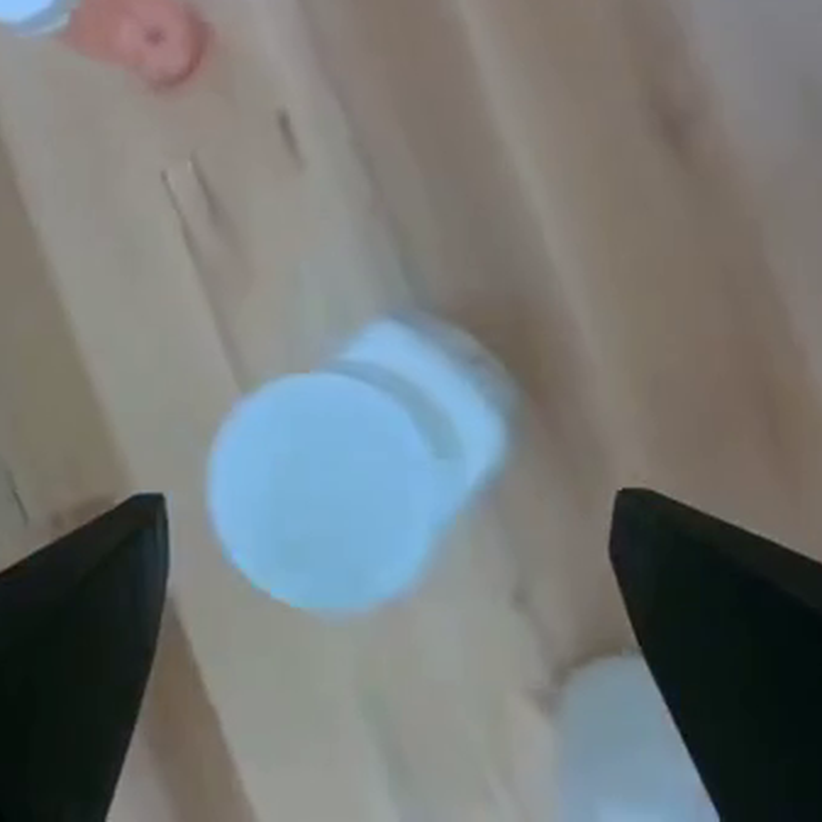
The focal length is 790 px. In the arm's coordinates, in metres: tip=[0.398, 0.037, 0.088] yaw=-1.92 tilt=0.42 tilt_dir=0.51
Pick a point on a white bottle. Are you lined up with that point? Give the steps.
White bottle: pixel (347, 459)
Going straight down, the gripper lands at: (405, 514)
Error right in the image ~ -0.009 m
Error up in the image ~ 0.007 m
Image right, in the arm's axes = (cos(yaw), sin(yaw)) = (cos(-1.92), sin(-1.92)) = (-0.342, -0.940)
Image up, in the arm's axes = (-sin(yaw), cos(yaw)) = (0.940, -0.342)
Move = error right * image right + error up * image up = -0.009 * (-0.342, -0.940) + 0.007 * (0.940, -0.342) = (0.010, 0.006) m
Goal = tip + move = (0.398, 0.037) + (0.010, 0.006) = (0.408, 0.043) m
Length of the move = sqrt(0.010**2 + 0.006**2) = 0.012 m
Lined up (within 0.02 m)? 0.012 < 0.02, so yes
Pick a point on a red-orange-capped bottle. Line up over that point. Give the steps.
Red-orange-capped bottle: pixel (79, 1)
Going straight down, the gripper lands at: (405, 514)
Error right in the image ~ -0.072 m
Error up in the image ~ 0.093 m
Image right, in the arm's axes = (cos(yaw), sin(yaw)) = (cos(-1.92), sin(-1.92)) = (-0.342, -0.940)
Image up, in the arm's axes = (-sin(yaw), cos(yaw)) = (0.940, -0.342)
Move = error right * image right + error up * image up = -0.072 * (-0.342, -0.940) + 0.093 * (0.940, -0.342) = (0.112, 0.036) m
Goal = tip + move = (0.398, 0.037) + (0.112, 0.036) = (0.510, 0.073) m
Length of the move = sqrt(0.112**2 + 0.036**2) = 0.118 m
Lined up before moving (within 0.02 m)? 0.118 >= 0.02, so no
